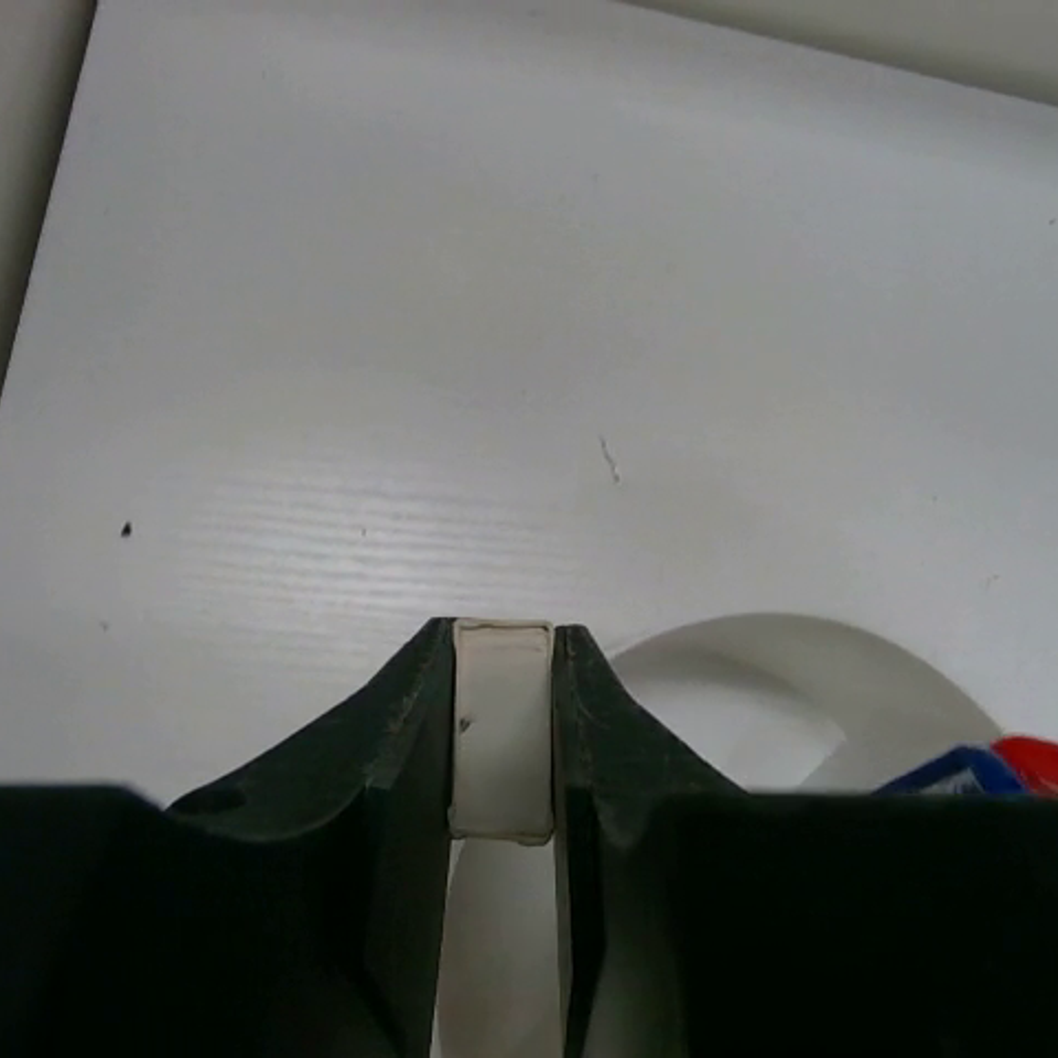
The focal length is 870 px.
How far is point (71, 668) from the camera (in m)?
0.249
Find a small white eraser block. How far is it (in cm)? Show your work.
Position in the image: (503, 772)
Opposite edges: (501, 838), (506, 622)
Span in the image = √((506 − 501)² + (838 − 622)²) = 216 px
Physical span ≈ 3.1 cm
Distance = focal length × physical span ÷ span in the image = 870 × 3.1 ÷ 216 = 12.5 cm
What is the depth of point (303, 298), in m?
0.286
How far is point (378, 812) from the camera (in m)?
0.073
